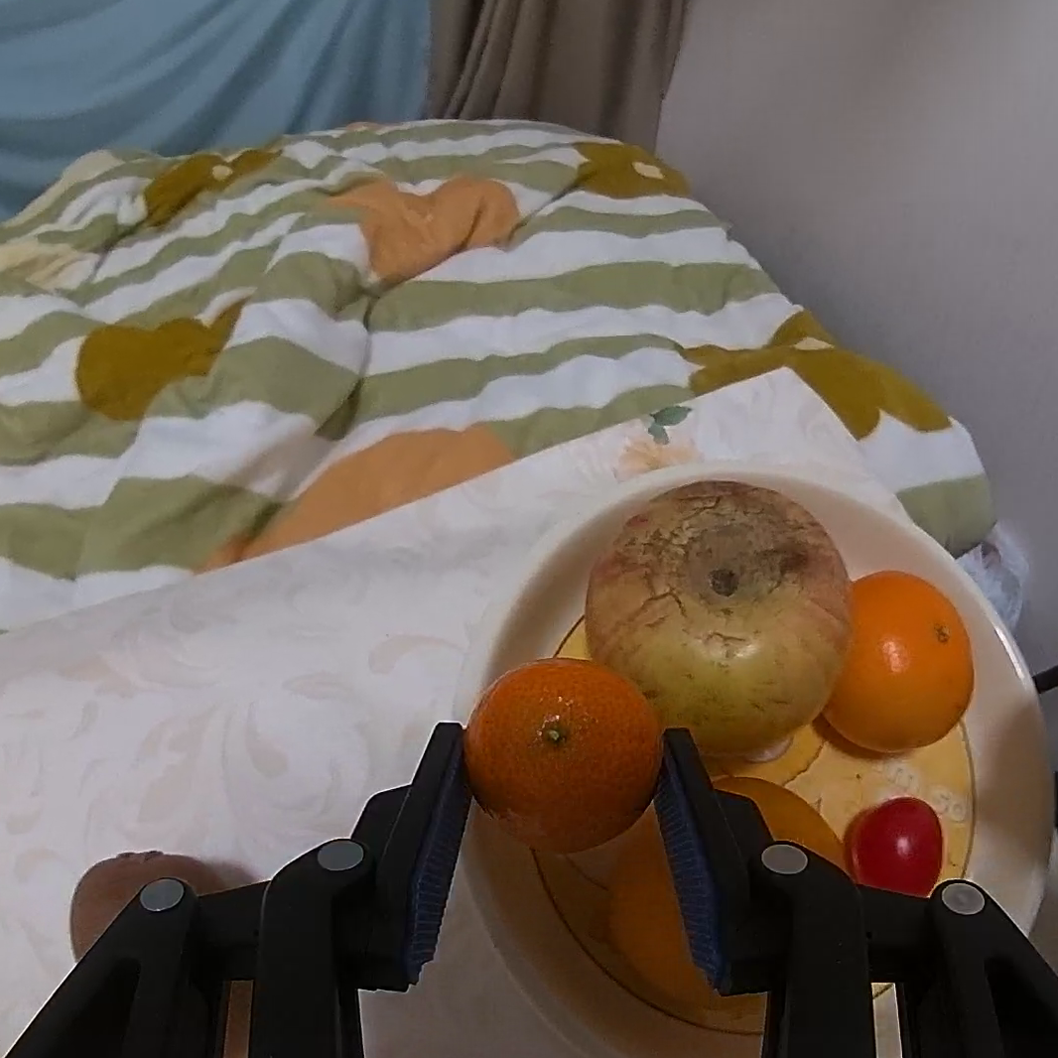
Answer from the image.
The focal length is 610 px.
**Assuming identical actual sizes, which would cover fewer pixels: the mandarin located at <560, 738> or the red fruit located at <896, 841>?**
The red fruit.

**If the left half of the photo were blacked out, could you still see the red fruit located at <896, 841>?**
Yes.

